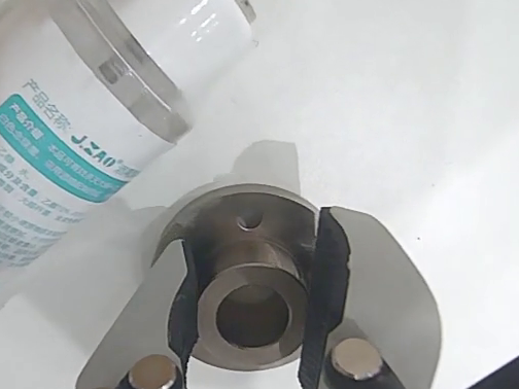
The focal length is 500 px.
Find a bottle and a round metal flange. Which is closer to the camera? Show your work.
Bottle: at (61, 100), depth ≈ 9.0 cm
Round metal flange: at (249, 239), depth ≈ 12.2 cm
Compare the depths: 9.0 < 12.2
Closer to the camera: bottle
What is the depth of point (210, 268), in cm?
11.9
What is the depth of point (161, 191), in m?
0.134
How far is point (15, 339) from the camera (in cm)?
15.1
